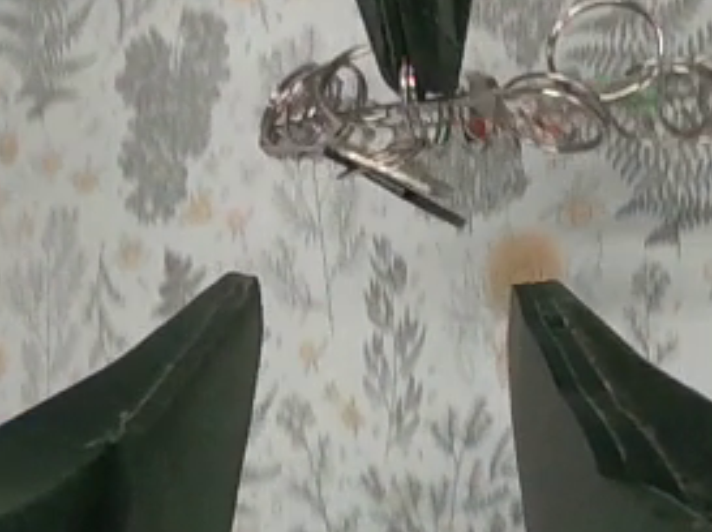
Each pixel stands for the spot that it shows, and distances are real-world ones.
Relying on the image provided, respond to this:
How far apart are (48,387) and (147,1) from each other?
0.811 feet

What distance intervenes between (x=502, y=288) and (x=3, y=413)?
0.353 metres

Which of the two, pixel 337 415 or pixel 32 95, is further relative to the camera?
pixel 32 95

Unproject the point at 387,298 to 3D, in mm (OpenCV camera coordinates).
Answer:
(16, 16, 523)

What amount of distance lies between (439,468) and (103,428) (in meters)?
0.424

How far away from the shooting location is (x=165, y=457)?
4.09 inches

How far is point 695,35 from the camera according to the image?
44.6 centimetres

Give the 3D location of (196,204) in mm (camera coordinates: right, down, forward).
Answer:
(-92, -36, 593)

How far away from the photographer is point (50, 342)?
64.8cm

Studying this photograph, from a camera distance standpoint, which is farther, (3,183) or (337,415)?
(3,183)

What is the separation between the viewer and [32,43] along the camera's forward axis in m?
0.676

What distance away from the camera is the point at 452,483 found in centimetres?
49.9

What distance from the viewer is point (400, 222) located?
52.1 centimetres

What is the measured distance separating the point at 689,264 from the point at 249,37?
282 millimetres

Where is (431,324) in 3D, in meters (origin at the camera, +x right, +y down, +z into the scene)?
(0.038, 0.028, 0.509)

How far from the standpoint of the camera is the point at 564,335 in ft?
0.415

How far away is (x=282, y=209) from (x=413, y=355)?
0.112m

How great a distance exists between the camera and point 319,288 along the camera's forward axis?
54.6 centimetres

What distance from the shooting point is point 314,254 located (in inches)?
21.57
